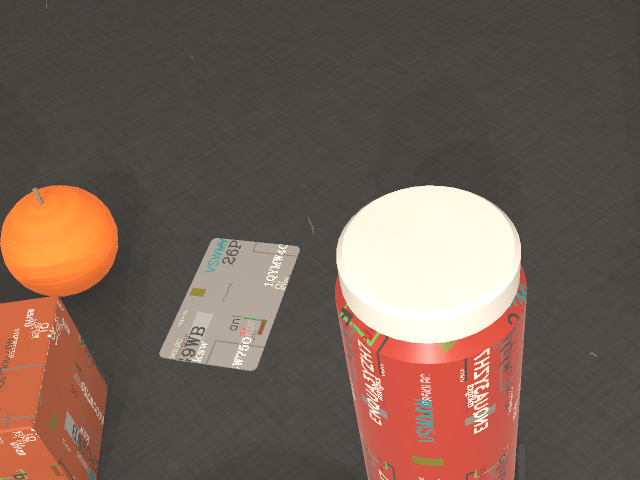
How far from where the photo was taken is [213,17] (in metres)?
0.668

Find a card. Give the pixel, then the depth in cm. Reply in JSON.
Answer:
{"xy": [231, 304], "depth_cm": 45.7}

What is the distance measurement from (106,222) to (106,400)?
9.7 cm

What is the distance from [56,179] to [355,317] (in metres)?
0.343

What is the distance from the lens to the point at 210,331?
0.446 meters

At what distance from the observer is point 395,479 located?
0.321 m

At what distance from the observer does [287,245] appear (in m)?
0.482

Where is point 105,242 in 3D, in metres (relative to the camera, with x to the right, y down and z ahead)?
(-0.115, 0.001, 0.456)

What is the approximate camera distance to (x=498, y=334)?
0.261 m

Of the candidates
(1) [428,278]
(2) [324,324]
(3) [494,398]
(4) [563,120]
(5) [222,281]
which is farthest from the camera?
(4) [563,120]

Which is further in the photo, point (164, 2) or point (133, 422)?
point (164, 2)

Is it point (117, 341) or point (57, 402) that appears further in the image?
point (117, 341)

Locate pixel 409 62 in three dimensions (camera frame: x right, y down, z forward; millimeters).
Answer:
(62, -124, 591)

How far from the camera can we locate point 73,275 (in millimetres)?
448

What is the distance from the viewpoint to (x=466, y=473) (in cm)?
30.8

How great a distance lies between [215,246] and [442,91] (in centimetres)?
19.0

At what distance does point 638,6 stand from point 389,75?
187 mm

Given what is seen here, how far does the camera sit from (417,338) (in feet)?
0.832
